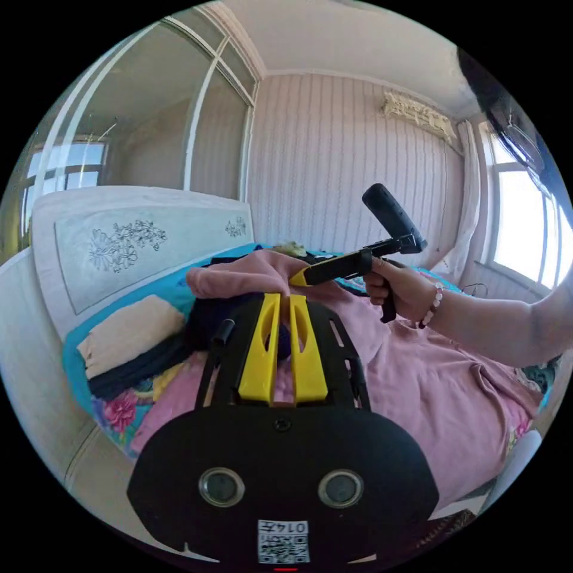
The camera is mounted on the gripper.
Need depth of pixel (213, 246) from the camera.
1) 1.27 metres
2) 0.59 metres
1) 1.27 metres
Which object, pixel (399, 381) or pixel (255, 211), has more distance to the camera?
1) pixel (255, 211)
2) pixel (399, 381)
1) pixel (255, 211)
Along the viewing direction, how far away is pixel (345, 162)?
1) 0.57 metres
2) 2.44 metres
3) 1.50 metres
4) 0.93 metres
3) 1.50 metres
